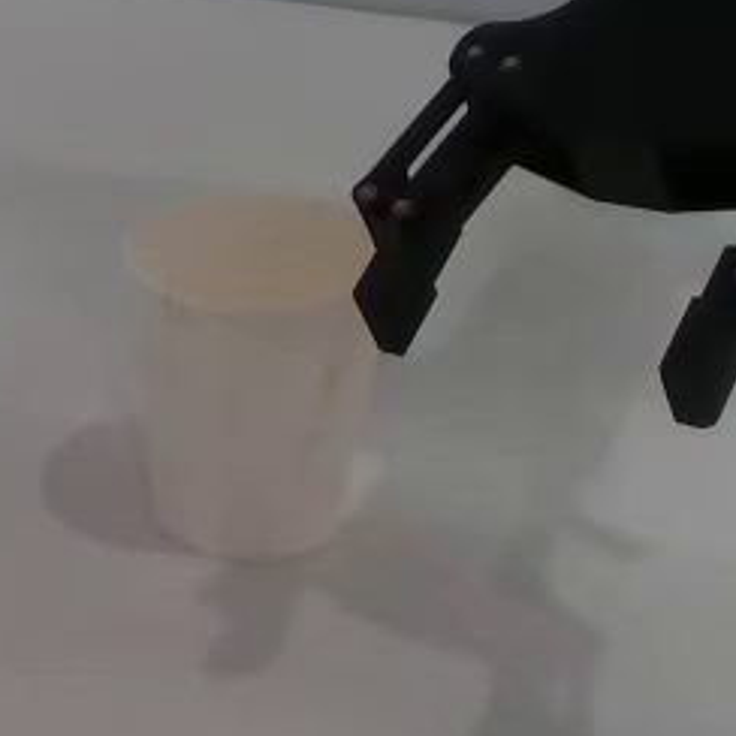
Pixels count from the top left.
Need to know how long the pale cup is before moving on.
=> about 0.098 m
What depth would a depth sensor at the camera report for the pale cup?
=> about 0.452 m
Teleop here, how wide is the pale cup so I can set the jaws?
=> about 0.061 m
